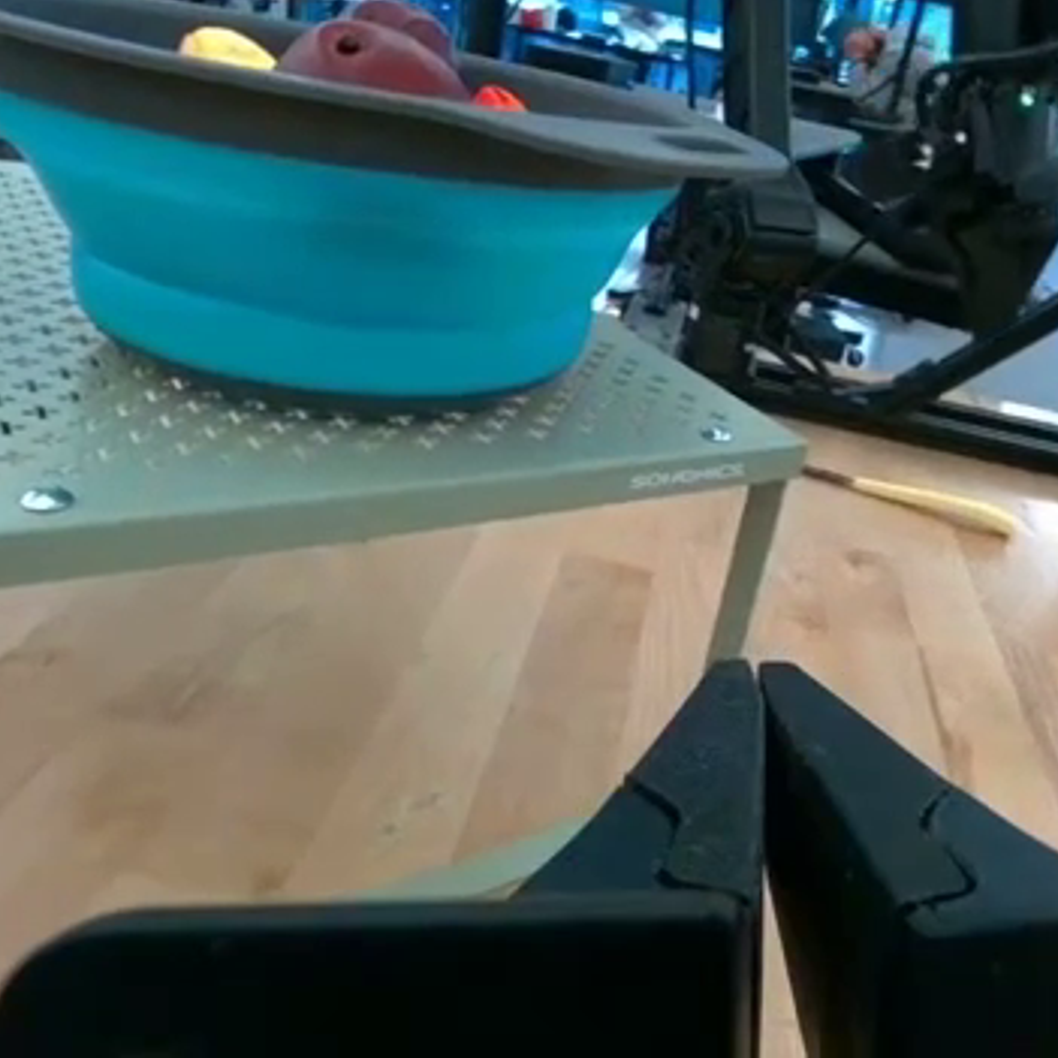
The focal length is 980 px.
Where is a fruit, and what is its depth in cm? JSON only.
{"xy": [366, 52], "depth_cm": 19.4}
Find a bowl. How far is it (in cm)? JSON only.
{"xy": [345, 242], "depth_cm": 20.5}
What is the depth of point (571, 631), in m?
0.45
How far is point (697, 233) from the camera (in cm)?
74.7
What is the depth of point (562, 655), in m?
0.43
